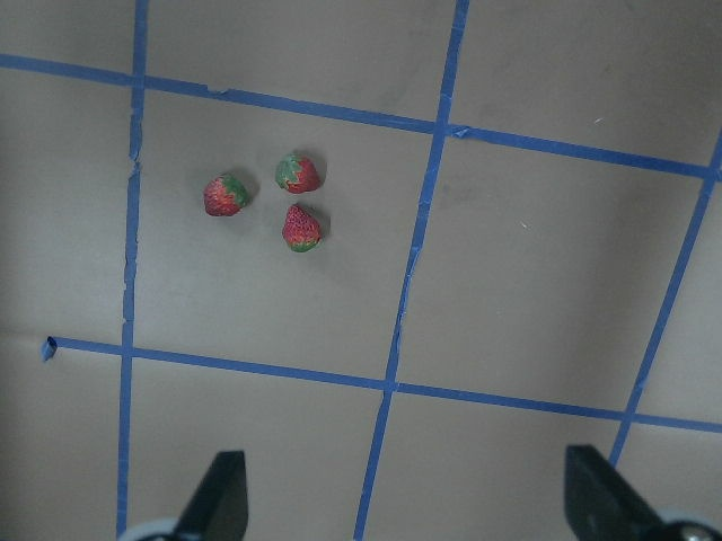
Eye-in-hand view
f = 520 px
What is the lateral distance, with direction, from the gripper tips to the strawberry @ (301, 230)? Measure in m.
Left 0.064 m

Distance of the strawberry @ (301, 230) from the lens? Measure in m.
0.422 m

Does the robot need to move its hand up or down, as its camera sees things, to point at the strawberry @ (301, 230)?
Up

